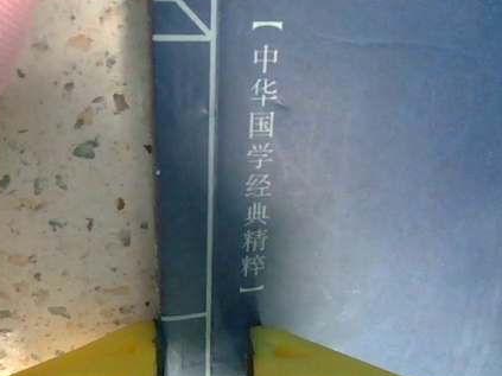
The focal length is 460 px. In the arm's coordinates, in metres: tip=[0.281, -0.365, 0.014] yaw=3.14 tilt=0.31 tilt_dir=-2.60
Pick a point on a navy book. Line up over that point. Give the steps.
Navy book: at (367, 74)
Where the gripper would land: (205, 349)
Gap right in the picture ~ 0.026 m
Gap up in the picture ~ 0.054 m
Picture right, in the arm's axes = (cos(yaw), sin(yaw)) = (cos(3.14), sin(3.14)) = (-1.000, 0.002)
Picture up, in the arm's axes = (-sin(yaw), cos(yaw)) = (-0.002, -1.000)
Move = gap right * picture right + gap up * picture up = 0.026 * (-1.000, 0.002) + 0.054 * (-0.002, -1.000) = (-0.026, -0.054) m
Target = tip + move = (0.281, -0.365) + (-0.026, -0.054) = (0.255, -0.419) m
Distance to move = sqrt((-0.026)**2 + (-0.054)**2) = 0.060 m
Lined up before moving (within 0.02 m)? 0.060 >= 0.02, so no
